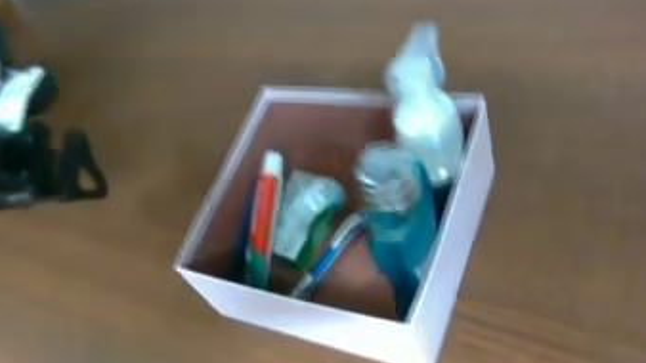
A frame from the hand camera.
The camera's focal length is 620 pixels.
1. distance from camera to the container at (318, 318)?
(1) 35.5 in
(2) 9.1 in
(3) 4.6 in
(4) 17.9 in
(4) 17.9 in
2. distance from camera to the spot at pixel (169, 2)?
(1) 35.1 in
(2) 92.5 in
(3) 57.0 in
(1) 35.1 in
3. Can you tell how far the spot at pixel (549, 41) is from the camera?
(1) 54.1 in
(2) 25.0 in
(2) 25.0 in
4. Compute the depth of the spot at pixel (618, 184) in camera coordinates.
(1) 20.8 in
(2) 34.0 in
(1) 20.8 in
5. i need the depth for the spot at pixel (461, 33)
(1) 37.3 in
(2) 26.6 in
(2) 26.6 in
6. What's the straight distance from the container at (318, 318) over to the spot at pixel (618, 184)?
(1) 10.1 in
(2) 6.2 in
(1) 10.1 in
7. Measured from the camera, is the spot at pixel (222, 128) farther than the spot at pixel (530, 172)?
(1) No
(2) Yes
(2) Yes
